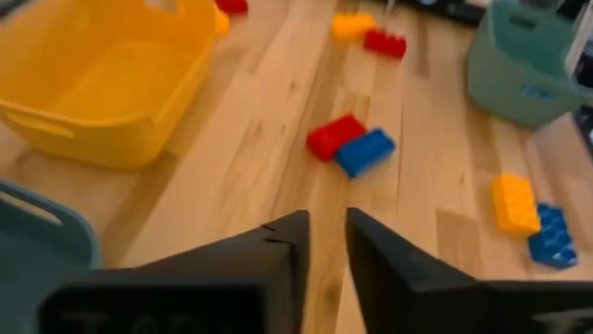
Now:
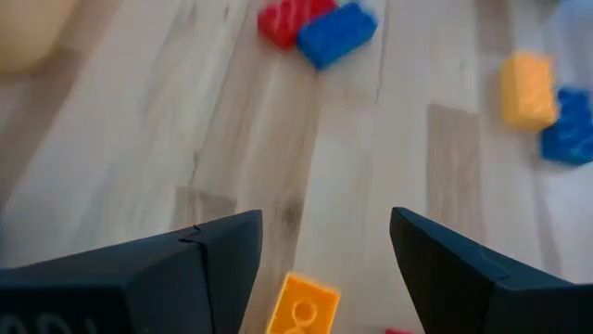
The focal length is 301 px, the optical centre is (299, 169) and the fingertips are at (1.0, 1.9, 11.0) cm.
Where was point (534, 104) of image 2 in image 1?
[520, 215]
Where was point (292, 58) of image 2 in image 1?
[331, 169]
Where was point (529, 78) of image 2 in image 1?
[515, 193]
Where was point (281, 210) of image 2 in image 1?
[324, 290]
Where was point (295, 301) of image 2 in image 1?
out of view
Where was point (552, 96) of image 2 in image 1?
[535, 210]
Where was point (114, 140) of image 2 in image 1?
[198, 225]
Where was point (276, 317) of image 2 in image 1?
out of view
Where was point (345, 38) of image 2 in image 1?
[371, 156]
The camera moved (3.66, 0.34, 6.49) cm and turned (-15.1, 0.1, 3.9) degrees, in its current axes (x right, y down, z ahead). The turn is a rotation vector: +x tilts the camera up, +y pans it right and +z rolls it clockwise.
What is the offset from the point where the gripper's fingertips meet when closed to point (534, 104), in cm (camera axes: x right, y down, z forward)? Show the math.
Match in image 1: (520, 215)
Lens distortion: small, but the point shifts too little to triangulate reliably
Depth ≈ 23.9 cm
Right of the camera ≈ 18.9 cm
Down from the camera ≈ -5.3 cm
Offset = (right, down, depth) - fingertips = (18.9, -5.3, 23.9) - (1.0, 1.9, 11.0) = (17.9, -7.2, 12.9) cm
Between the fingers? no
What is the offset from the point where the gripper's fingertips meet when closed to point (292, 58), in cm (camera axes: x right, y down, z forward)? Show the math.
Match in image 1: (331, 169)
Lens distortion: small
Corrected for the turn = (331, 169) rotated by (15.1, -0.1, -3.9) degrees = (329, 86)
Parallax in x = 329 - 292 = 37 px
Pixels from centre = 329 - 299 = 30 px
Depth = (focal length * move right - pixels from centre * move ahead) / parallax = (301 * 3.66 - 30 * 6.49) / 37 = (1101.66 - 194.7) / 37 = 906.96 / 37 = 24.5 cm
Right of the camera = (x - centre x) * depth / focal length = (292 - 299) * 24.5 / 301 = -0.6 cm
Down from the camera = (y - centre y) * depth / focal length = (58 - 169) * 24.5 / 301 = -9.0 cm
Offset = (right, down, depth) - fingertips = (-0.6, -9.0, 24.5) - (1.0, 1.9, 11.0) = (-1.6, -10.9, 13.5) cm
Between the fingers? no
